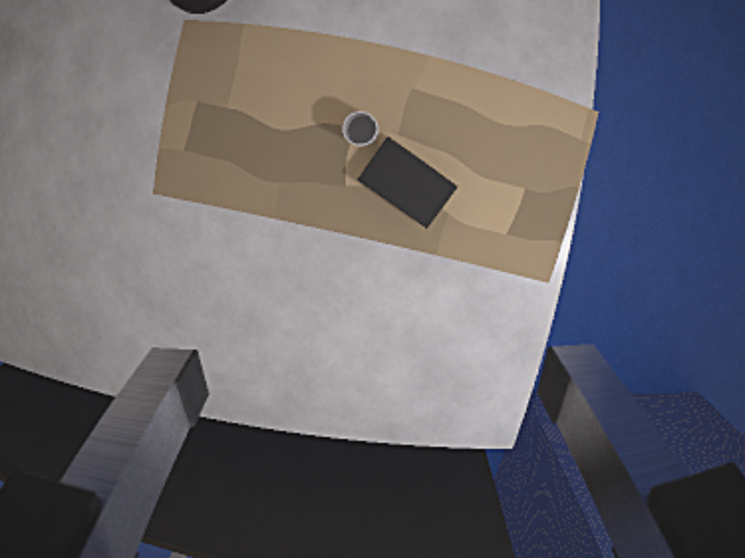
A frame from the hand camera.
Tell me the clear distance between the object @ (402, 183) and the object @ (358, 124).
9 millimetres
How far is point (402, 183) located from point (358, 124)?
79 millimetres
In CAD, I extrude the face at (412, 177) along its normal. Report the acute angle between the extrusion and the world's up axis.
0°
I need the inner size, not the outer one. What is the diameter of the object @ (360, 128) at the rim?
31 millimetres
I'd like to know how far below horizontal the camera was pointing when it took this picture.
72°
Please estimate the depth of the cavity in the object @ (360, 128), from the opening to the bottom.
40 millimetres
